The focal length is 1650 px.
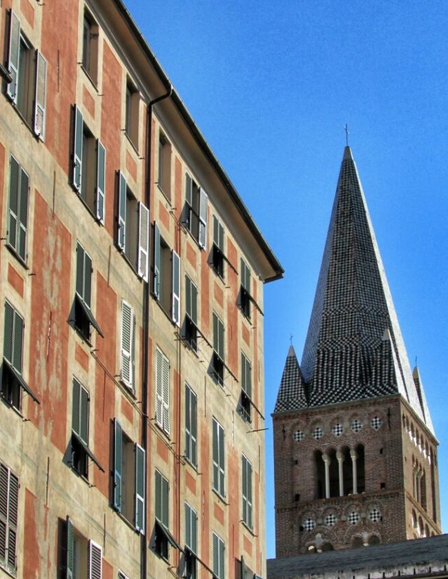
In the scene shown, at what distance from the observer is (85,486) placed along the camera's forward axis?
90.7 ft

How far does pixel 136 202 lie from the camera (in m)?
32.5

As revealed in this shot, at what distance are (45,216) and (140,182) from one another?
564 centimetres

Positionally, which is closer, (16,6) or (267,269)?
(16,6)

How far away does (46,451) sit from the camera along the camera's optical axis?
86.0 ft

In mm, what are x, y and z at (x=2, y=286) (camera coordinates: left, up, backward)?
(3407, 42, -25317)

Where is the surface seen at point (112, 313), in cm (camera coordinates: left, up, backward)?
(205, -44, -3029)

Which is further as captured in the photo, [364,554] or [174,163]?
[364,554]

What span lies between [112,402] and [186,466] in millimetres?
4000

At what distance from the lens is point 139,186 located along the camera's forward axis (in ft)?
108

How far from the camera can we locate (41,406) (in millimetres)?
26232

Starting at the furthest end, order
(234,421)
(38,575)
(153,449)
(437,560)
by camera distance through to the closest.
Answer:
(437,560) > (234,421) > (153,449) > (38,575)

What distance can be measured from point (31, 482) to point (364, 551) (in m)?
40.6

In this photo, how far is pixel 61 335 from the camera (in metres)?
27.5

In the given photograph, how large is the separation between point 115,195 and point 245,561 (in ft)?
31.4

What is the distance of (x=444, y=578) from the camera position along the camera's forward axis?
55.0m

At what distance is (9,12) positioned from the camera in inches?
1064

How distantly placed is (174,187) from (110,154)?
3945 mm

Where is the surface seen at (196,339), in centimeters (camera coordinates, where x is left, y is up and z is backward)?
(59, -106, -3506)

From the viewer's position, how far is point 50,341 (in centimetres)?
2696

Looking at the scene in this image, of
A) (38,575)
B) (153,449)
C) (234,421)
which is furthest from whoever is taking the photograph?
(234,421)

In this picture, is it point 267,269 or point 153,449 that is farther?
point 267,269

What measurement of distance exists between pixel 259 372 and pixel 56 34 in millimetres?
13134
